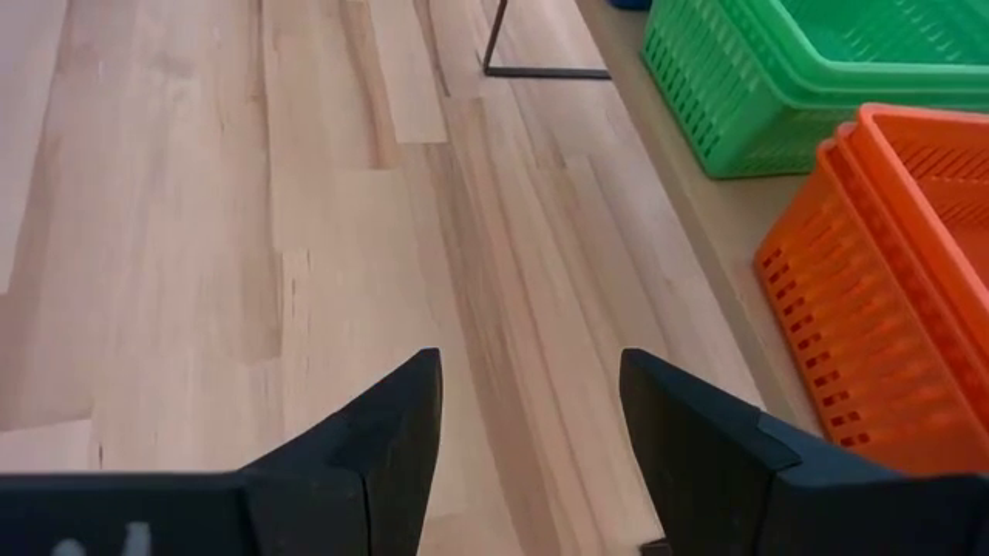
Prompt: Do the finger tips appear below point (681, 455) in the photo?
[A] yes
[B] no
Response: B

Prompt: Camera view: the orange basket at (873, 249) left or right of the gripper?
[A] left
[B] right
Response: B

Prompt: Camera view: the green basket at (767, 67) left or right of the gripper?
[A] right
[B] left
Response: A

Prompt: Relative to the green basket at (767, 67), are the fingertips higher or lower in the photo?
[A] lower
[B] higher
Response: A

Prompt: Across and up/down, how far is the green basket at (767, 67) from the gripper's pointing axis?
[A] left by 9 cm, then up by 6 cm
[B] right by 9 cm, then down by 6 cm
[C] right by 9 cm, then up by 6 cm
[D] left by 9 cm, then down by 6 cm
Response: C

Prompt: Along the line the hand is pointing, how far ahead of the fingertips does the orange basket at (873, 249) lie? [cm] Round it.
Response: 5 cm

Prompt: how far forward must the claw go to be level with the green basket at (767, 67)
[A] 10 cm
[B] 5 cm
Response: A

